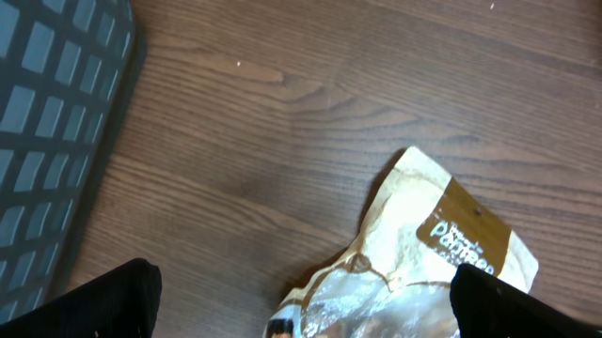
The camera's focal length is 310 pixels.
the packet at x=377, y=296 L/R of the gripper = right
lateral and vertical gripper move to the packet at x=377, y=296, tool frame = right by 6.3 cm / down by 13.4 cm
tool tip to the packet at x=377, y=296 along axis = 11.0 cm
